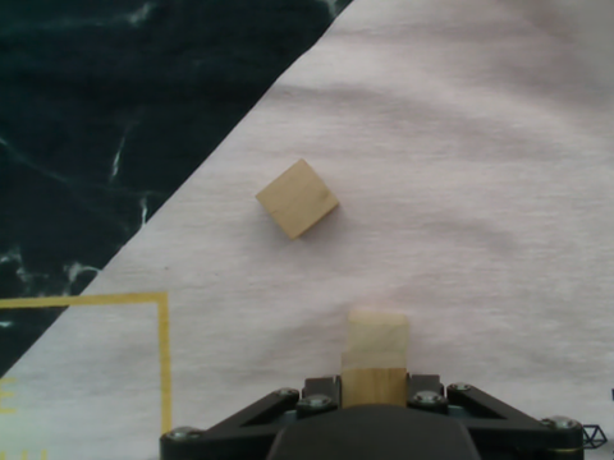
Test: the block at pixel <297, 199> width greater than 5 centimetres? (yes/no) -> no
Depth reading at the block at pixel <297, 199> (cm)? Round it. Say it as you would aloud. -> twenty-eight centimetres
